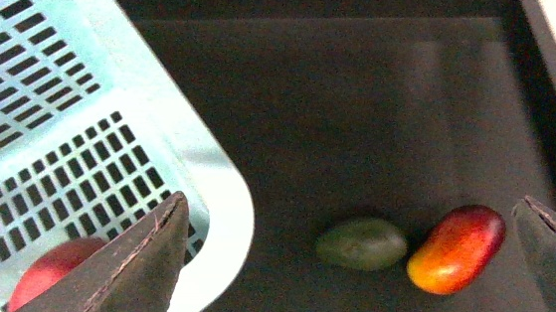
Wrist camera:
If this image were displayed mirrored, would the apple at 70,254 show up on the right or left half?
=> right
Would pushing the dark green oval fruit at 361,243 to the right, as seen from the camera, move it toward the apple?
=> no
Flicking between left and right images of a stereo camera here, which would appear to jump less: the apple or the dark green oval fruit at 361,243?
=> the dark green oval fruit
